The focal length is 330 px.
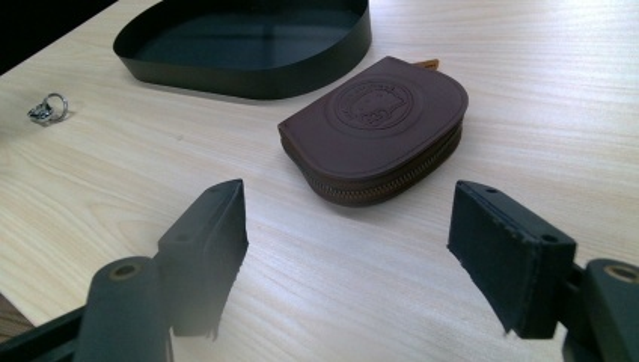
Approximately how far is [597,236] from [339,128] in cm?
13.6

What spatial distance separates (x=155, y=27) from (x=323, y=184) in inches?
14.48

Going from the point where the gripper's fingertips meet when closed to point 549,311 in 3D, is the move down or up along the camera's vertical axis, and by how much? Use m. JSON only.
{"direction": "down", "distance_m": 0.022}

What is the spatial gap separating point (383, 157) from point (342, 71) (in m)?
0.124

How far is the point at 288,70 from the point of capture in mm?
251

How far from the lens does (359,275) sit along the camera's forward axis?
16.4 cm

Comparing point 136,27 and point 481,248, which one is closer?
point 481,248

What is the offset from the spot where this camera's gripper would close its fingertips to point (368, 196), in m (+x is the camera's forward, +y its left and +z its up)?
(0.065, -0.018, -0.002)

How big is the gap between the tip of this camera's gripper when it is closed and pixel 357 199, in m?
0.068

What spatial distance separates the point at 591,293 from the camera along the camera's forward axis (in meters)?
0.060

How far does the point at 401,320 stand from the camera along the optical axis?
0.147 metres

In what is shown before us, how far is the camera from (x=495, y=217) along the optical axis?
0.258 ft

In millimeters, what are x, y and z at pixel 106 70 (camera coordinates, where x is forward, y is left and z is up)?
(390, 255, 133)

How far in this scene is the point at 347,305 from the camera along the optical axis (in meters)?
0.156

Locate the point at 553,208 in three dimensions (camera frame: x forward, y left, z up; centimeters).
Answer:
(16.3, -11.8, -1.4)

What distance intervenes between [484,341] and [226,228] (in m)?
0.118

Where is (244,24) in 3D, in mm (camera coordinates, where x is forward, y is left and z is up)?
(375, 85, 179)

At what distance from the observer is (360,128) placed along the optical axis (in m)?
0.190

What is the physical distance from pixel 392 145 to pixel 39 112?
1.255 feet

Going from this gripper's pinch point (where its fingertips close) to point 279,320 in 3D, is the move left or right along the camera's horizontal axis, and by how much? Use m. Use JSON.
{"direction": "left", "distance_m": 0.028}

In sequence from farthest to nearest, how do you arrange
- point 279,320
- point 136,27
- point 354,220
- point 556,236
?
1. point 136,27
2. point 354,220
3. point 279,320
4. point 556,236

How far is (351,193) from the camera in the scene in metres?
0.177

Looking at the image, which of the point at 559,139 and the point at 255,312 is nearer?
the point at 255,312

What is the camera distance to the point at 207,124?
272 millimetres

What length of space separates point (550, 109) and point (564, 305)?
17.7cm

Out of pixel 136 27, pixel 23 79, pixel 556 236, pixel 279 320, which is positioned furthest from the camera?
pixel 23 79

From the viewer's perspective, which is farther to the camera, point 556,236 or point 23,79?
point 23,79
